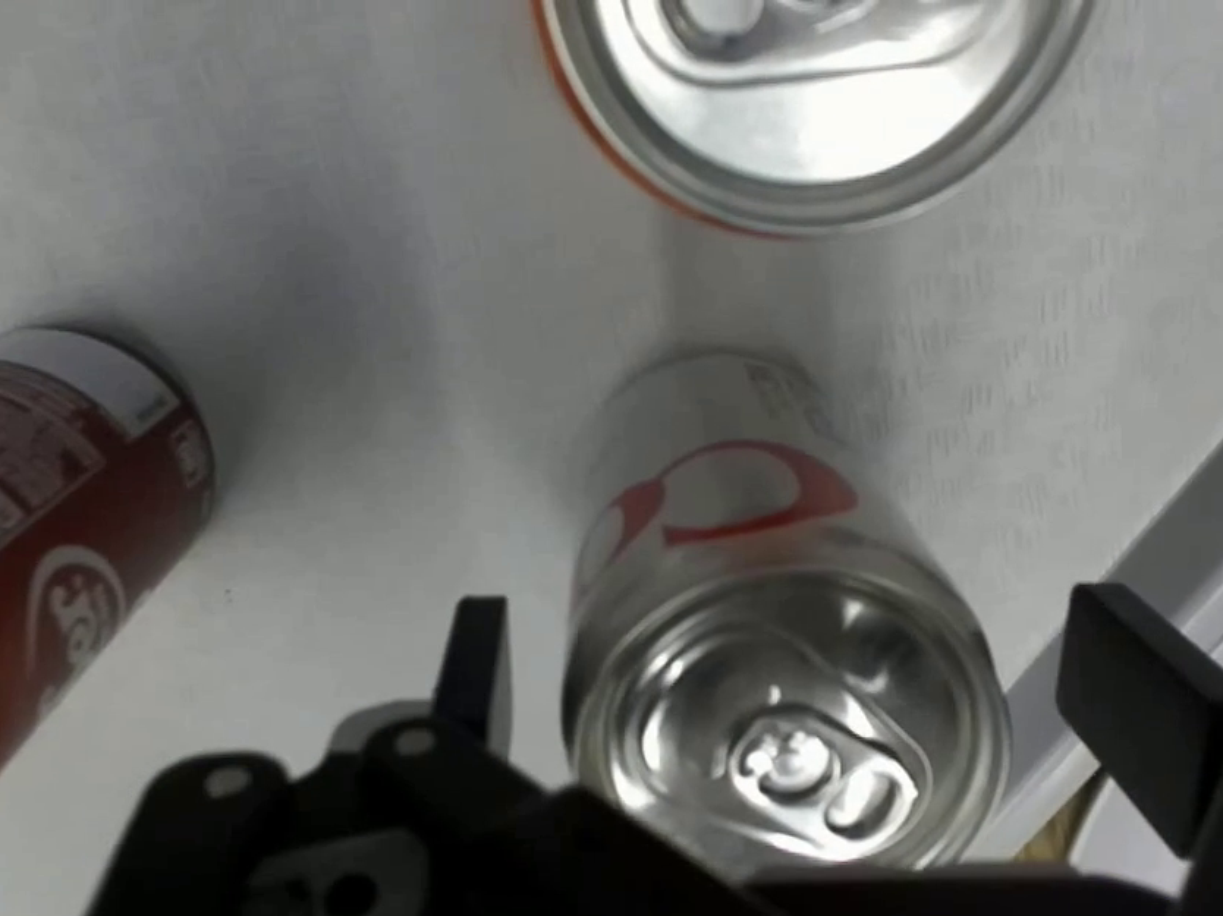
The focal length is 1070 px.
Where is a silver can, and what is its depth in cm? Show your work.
Pixel: (795, 115)
Edge pixels: (581, 117), (1025, 117)
Span in the image = 1025 − 581 = 444 px
Physical span ≈ 4.4 cm
Distance from the camera = focal length × physical span ÷ span in the image = 1070 × 4.4 ÷ 444 = 10.6 cm
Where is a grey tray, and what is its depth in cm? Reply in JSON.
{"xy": [288, 185], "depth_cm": 20.7}
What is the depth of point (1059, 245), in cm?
21.0
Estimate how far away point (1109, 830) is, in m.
0.253
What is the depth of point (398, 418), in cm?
22.5
